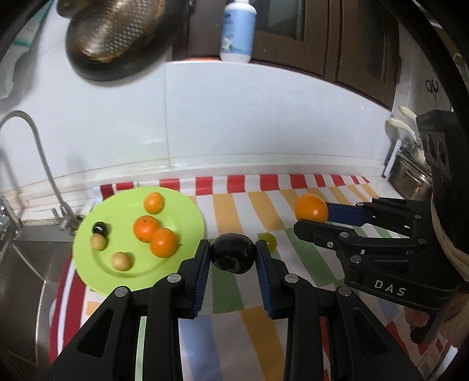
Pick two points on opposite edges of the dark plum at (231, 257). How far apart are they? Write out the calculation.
True size: about 2.6 cm
Edges: (228, 272), (237, 233)
Size in the image = sqrt((237 - 228)^2 + (272 - 233)^2) = 40 px
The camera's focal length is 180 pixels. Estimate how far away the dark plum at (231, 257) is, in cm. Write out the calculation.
Depth = focal length * true size / size in the image = 180 * 2.6 / 40 = 11.7 cm
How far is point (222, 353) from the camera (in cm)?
13.4
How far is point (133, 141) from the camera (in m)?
0.288
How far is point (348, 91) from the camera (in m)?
0.304
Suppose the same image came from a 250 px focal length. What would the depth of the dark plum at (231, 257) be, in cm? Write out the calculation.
Depth = focal length * true size / size in the image = 250 * 2.6 / 40 = 16.2 cm
